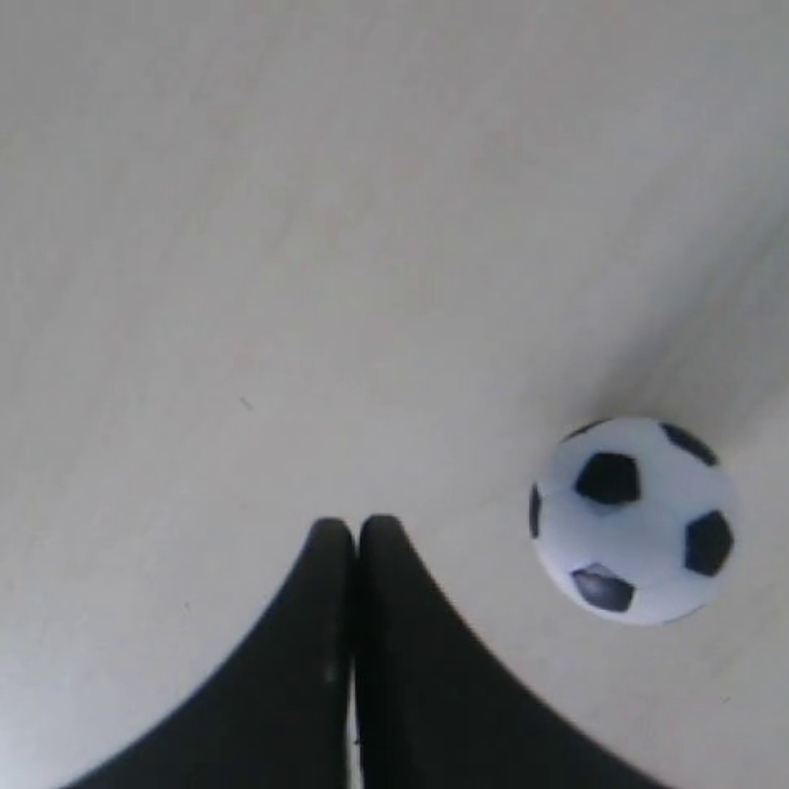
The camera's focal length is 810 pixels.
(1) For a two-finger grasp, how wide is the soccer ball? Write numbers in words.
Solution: Thirty-two millimetres
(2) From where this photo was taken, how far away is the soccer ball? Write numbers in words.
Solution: One hundred twenty-eight millimetres
